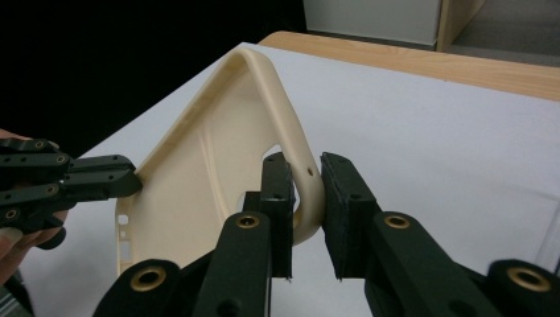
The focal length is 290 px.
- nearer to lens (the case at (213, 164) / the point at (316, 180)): the point at (316, 180)
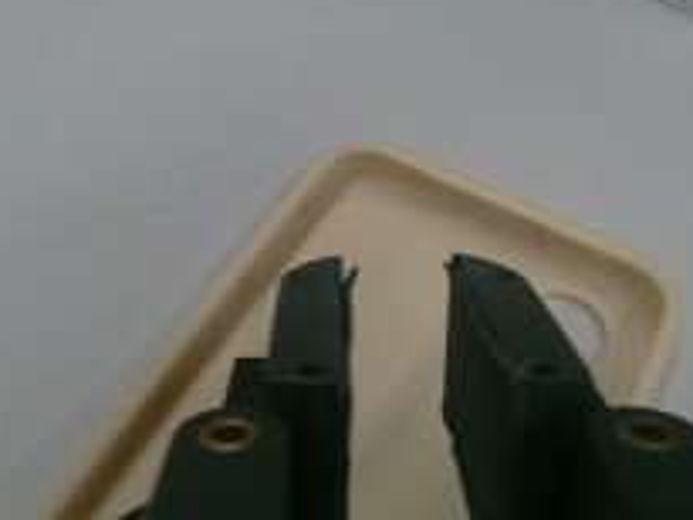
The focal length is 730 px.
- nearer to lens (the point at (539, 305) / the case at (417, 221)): the point at (539, 305)
